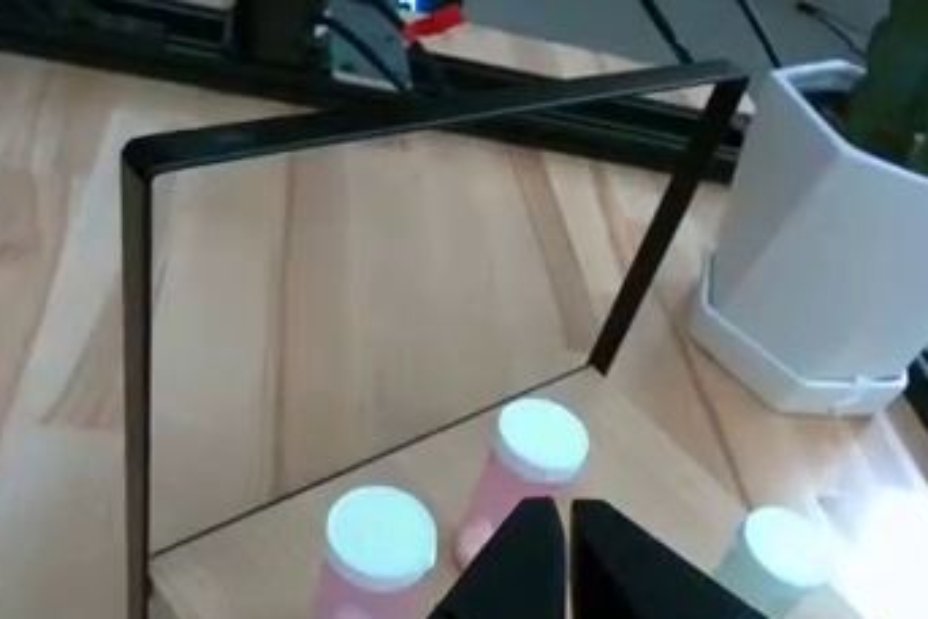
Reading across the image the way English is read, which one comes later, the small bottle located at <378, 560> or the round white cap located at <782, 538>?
the round white cap

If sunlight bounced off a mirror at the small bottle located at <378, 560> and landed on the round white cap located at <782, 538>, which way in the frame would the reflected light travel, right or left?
right

